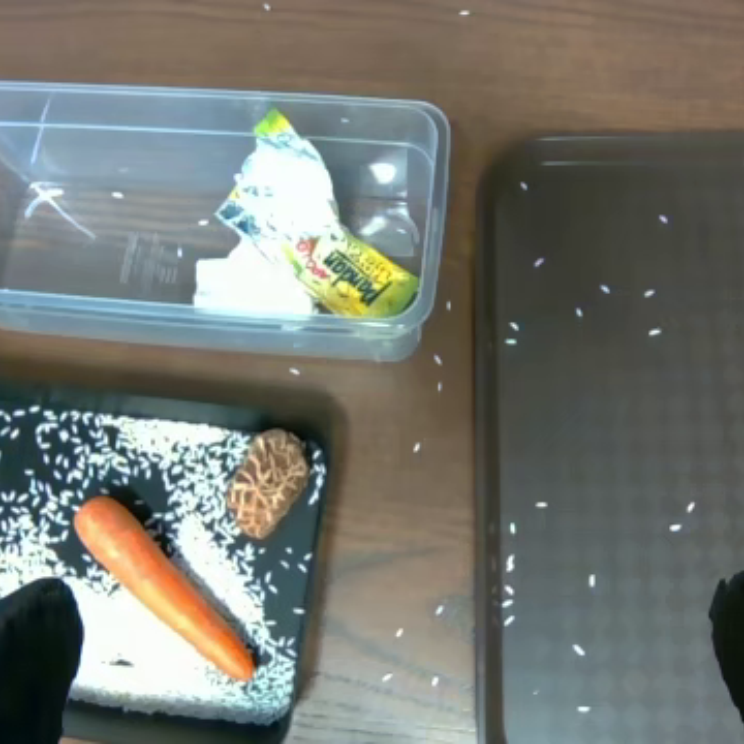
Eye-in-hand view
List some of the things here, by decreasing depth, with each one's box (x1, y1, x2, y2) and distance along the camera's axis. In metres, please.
yellow snack wrapper: [217, 110, 420, 318], 0.401 m
orange carrot: [74, 496, 254, 682], 0.382 m

